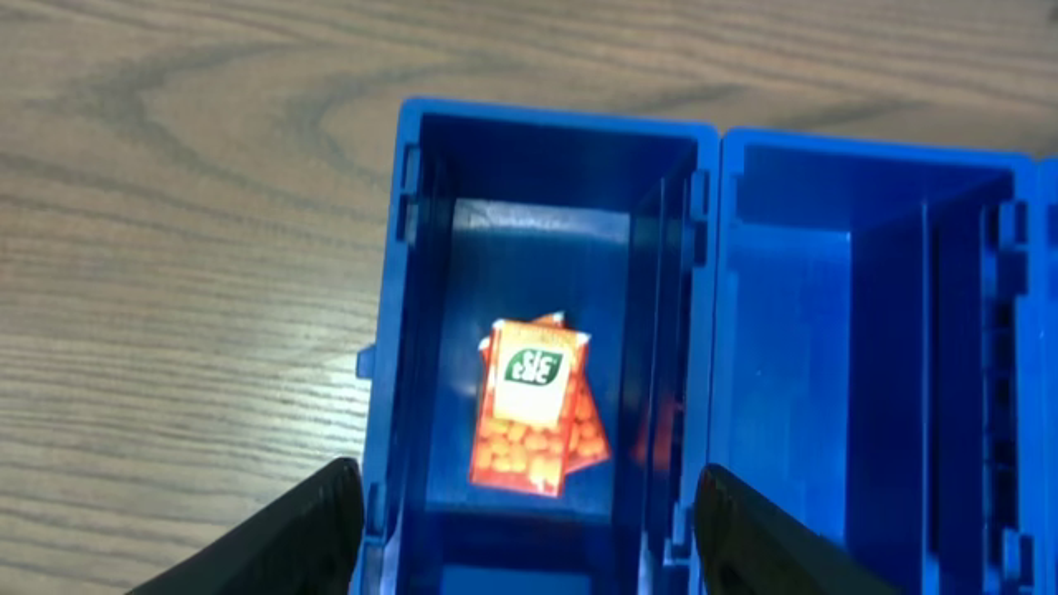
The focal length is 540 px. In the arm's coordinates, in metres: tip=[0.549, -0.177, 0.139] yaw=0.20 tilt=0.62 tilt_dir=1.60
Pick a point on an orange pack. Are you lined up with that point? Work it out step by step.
Orange pack: at (533, 415)
Spot straight below the gripper: (503, 437)
Offset right in the image ≈ 0.010 m
Offset up in the image ≈ 0.008 m
Image right, in the arm's axes = (cos(yaw), sin(yaw)) = (cos(0.20), sin(0.20)) = (0.980, 0.199)
Image up, in the arm's axes = (-sin(yaw), cos(yaw)) = (-0.199, 0.980)
Move = offset right × image right + offset up × image up = 0.010 × (0.980, 0.199) + 0.008 × (-0.199, 0.980) = (0.008, 0.010) m
Target = tip + move = (0.549, -0.177) + (0.008, 0.010) = (0.557, -0.167) m
Length of the move = √(0.008² + 0.010²) = 0.013 m
Lined up (within 0.02 m)? 0.013 < 0.02, so yes
